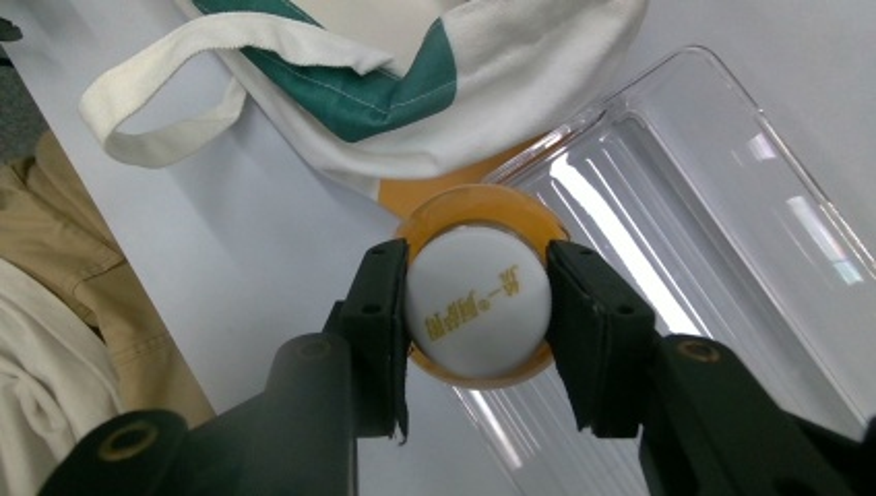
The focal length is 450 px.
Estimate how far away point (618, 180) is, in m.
0.244
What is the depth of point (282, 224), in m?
0.272
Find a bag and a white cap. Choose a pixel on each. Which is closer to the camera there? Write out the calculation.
Bag: pixel (399, 87), depth ≈ 17.0 cm
White cap: pixel (478, 288), depth ≈ 8.8 cm
Compare the depths: 8.8 < 17.0
Closer: white cap
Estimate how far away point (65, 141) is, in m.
0.293
